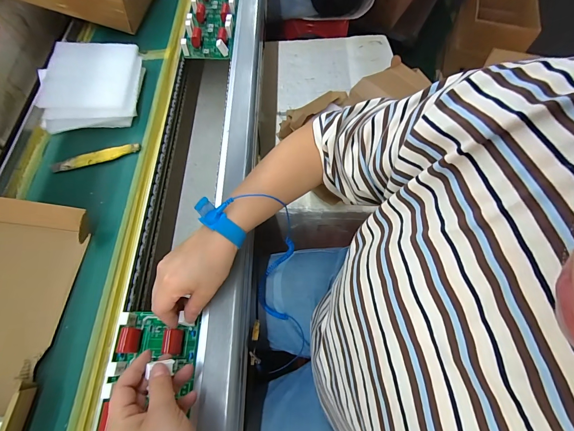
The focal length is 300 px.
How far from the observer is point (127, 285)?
0.385 meters

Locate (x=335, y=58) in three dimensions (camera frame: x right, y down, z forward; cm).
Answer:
(14.0, -45.6, 87.4)

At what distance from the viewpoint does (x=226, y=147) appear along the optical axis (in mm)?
474

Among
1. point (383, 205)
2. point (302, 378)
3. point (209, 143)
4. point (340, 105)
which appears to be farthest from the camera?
point (340, 105)

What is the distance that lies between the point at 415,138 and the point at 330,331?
205 millimetres

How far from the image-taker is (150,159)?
45.5 cm

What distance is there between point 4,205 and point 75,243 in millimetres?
90

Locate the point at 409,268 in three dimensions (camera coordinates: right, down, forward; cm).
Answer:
(9.7, 4.2, 23.8)

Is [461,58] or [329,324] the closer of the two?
[329,324]

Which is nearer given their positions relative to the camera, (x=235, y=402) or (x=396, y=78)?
(x=235, y=402)

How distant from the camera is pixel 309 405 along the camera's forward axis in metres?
0.454

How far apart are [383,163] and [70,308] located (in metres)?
0.403

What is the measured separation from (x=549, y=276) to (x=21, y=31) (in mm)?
906

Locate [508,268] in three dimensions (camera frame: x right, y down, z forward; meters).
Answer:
(0.135, 0.032, 0.183)

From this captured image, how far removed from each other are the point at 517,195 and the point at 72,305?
18.25 inches

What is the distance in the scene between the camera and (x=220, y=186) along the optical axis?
1.465 ft

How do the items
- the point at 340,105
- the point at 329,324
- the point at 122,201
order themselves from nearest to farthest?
the point at 329,324, the point at 122,201, the point at 340,105

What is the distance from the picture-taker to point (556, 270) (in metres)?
0.162

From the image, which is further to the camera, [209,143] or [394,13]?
[394,13]

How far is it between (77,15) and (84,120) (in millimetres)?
247

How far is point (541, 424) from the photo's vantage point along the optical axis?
15.5 centimetres

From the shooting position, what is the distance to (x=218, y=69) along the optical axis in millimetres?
670

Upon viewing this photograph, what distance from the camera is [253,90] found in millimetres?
511
